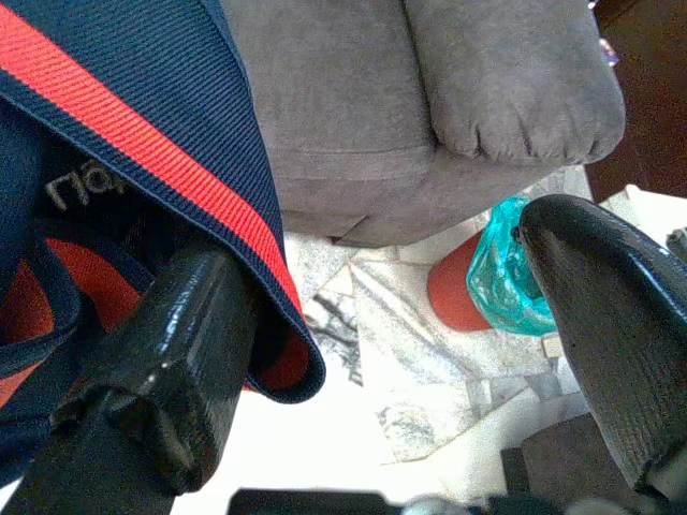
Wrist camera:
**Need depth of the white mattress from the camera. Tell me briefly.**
I can't spot any white mattress.

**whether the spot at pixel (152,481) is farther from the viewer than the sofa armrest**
No

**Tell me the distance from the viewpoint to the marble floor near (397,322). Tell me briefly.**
Depth: 98.6 centimeters.

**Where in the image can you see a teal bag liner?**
(490,280)

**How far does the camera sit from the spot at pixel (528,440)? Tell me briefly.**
About 92.1 centimeters.

